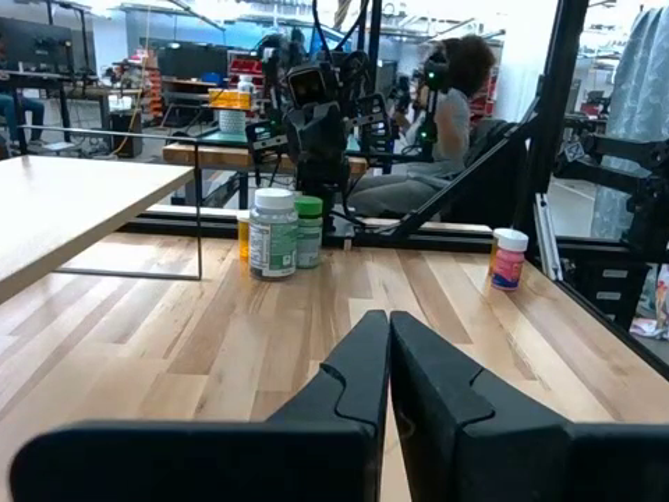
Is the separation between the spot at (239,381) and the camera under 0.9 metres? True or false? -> True
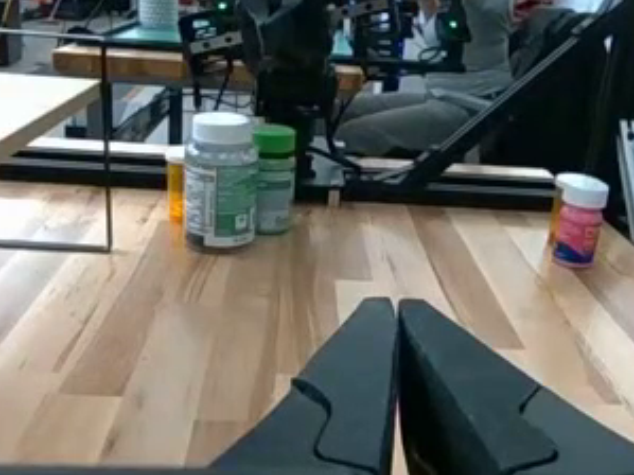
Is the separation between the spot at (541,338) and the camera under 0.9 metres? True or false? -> True
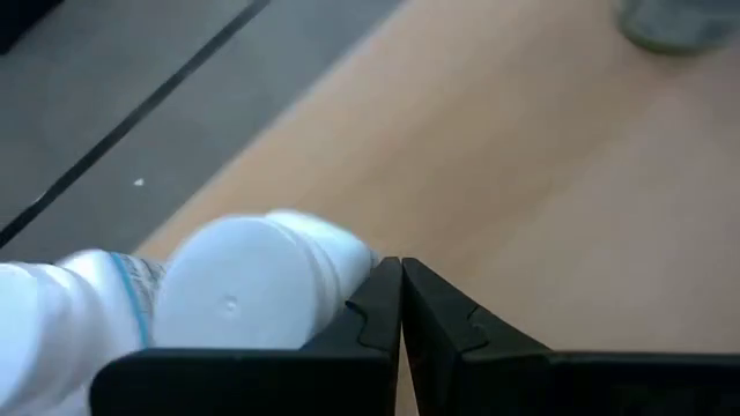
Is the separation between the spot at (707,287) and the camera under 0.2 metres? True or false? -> True
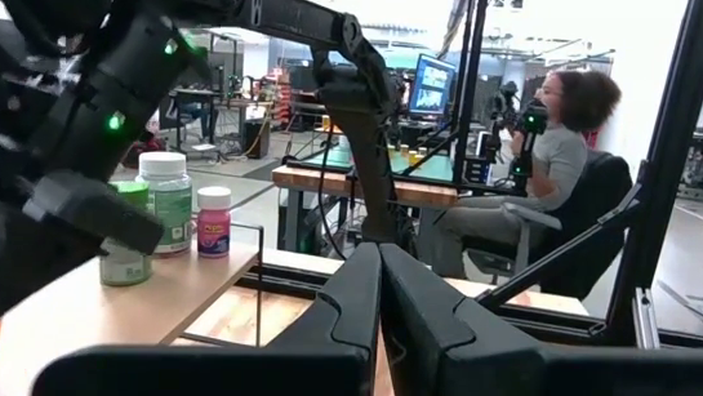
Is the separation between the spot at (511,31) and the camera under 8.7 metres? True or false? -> True
